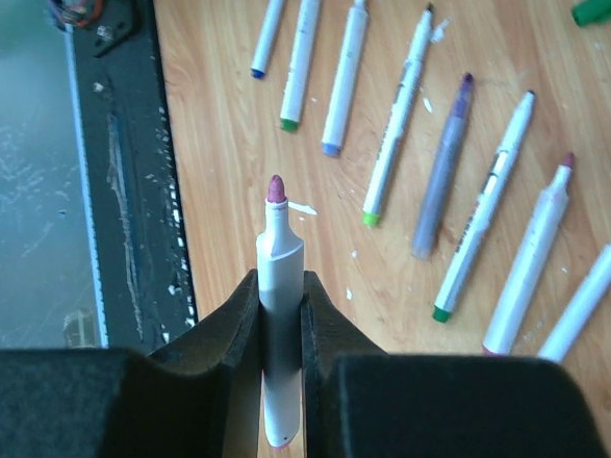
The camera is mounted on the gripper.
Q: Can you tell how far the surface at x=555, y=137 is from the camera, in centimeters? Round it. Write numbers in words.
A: twenty-one centimetres
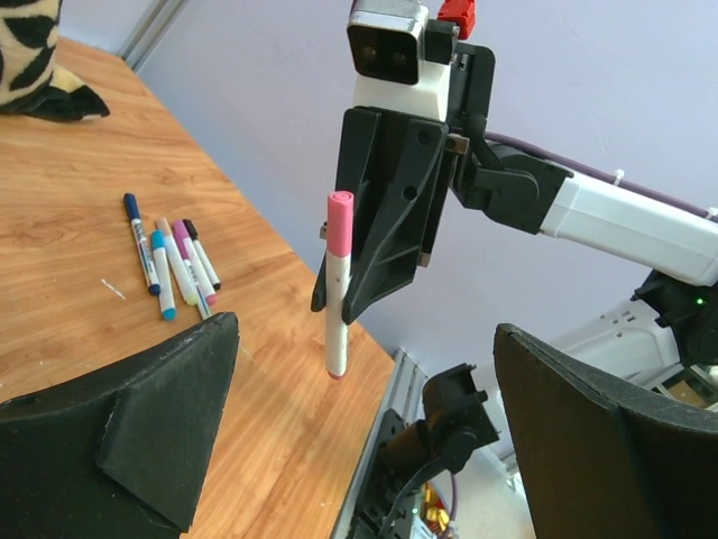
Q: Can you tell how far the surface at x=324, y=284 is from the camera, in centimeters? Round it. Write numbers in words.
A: twenty-three centimetres
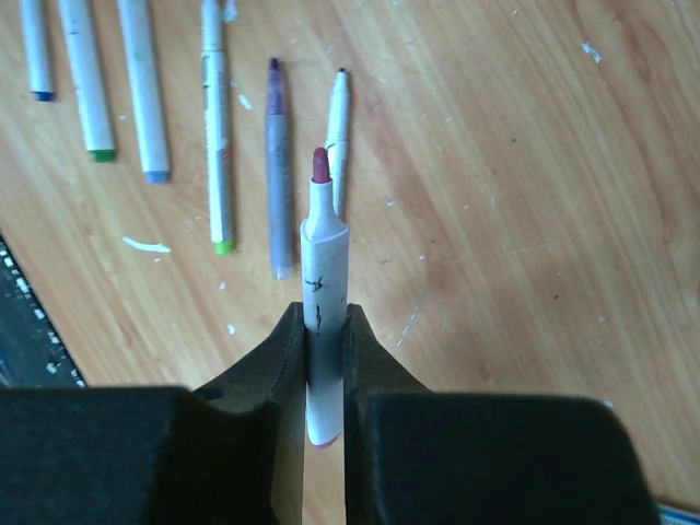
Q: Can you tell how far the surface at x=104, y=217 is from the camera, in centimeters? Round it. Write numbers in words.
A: twenty-six centimetres
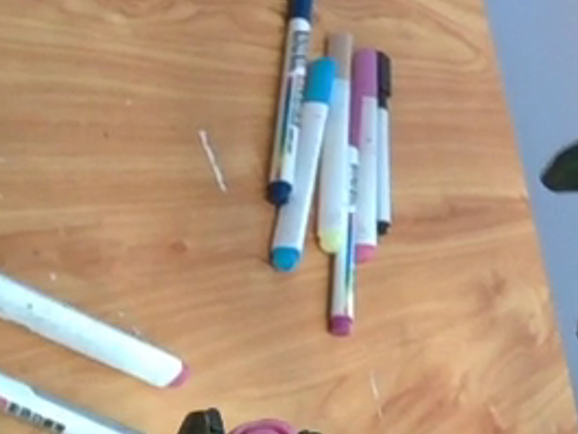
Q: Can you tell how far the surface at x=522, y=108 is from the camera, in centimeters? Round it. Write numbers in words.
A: seventy-two centimetres
